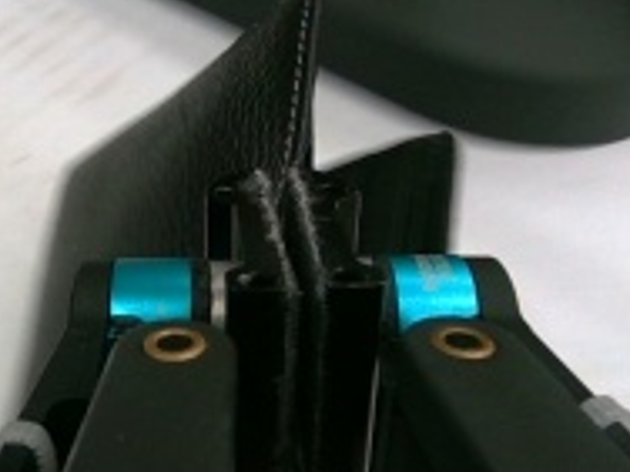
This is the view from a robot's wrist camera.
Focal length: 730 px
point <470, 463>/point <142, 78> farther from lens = Point <142, 78>
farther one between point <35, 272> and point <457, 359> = Point <35, 272>
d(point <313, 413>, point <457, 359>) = 25 millimeters
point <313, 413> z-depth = 93 millimeters
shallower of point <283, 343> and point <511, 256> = Point <283, 343>
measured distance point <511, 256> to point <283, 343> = 144 millimeters
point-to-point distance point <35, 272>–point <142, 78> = 90 millimeters
